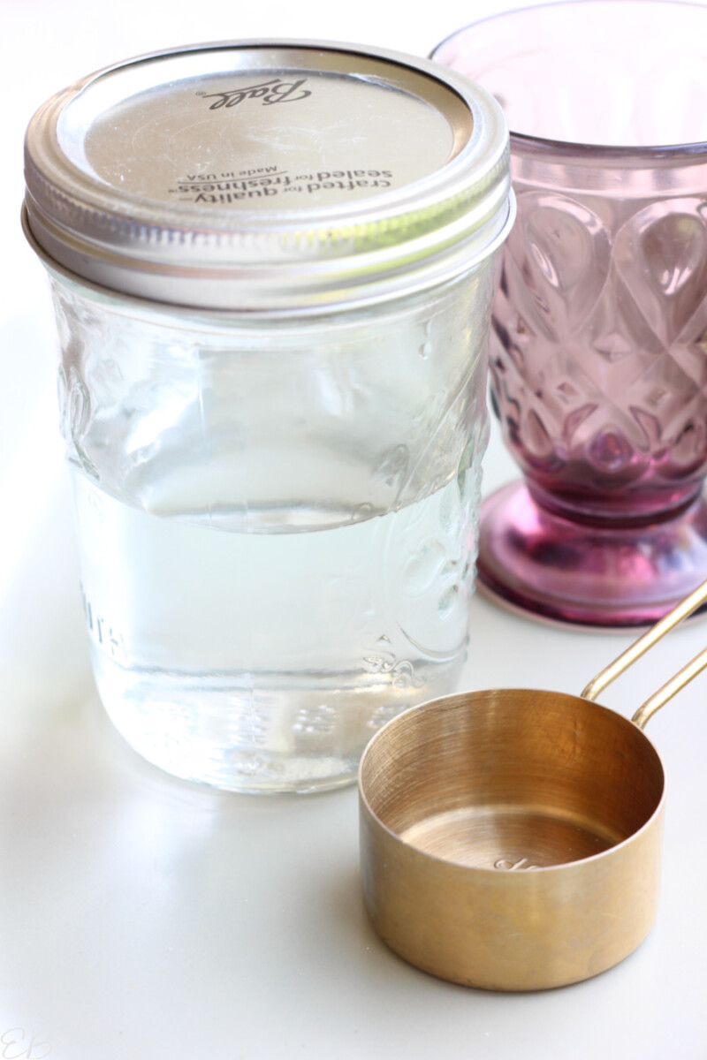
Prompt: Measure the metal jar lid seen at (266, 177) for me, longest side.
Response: About 3.4 inches, I think.

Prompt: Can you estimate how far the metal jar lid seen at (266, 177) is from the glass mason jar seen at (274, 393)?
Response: Around 1.8 inches, point to point.

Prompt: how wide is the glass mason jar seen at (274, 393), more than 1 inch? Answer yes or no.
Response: yes

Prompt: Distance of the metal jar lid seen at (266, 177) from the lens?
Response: Maybe 14.8 inches.

